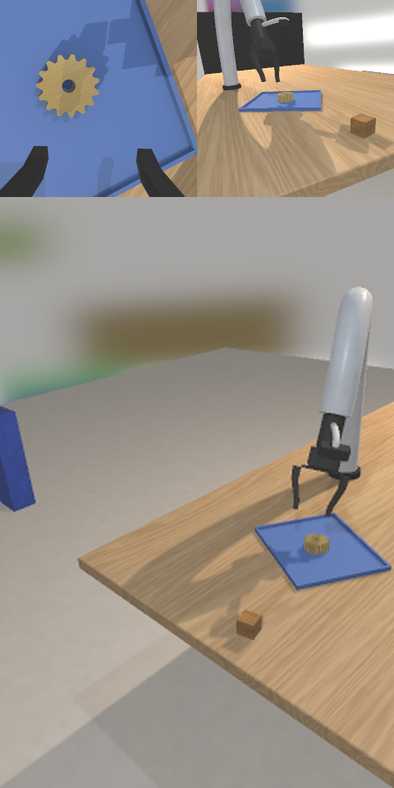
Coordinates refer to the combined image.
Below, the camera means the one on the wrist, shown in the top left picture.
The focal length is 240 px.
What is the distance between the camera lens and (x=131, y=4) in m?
0.23

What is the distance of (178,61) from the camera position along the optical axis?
0.25 metres

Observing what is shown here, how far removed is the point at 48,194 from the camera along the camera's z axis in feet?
0.75

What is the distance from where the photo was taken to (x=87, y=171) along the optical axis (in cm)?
23.5

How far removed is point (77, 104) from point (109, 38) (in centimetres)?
7.3

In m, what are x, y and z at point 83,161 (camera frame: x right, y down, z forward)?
(-0.015, 0.062, 0.233)

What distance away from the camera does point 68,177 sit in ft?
0.76

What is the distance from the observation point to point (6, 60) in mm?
206

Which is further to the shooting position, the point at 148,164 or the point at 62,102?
the point at 62,102

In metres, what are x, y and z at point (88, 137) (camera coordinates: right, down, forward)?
(-0.010, 0.038, 0.231)

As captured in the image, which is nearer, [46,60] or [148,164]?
[148,164]

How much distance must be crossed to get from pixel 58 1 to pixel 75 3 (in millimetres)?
15

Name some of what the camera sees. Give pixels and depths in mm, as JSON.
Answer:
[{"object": "gear", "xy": [78, 88], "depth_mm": 200}, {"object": "tray", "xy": [81, 141], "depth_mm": 230}]

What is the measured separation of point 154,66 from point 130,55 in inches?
1.09

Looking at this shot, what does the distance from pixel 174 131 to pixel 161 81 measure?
5.5 cm

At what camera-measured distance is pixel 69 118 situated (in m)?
0.23

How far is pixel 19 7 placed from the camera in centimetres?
20.3
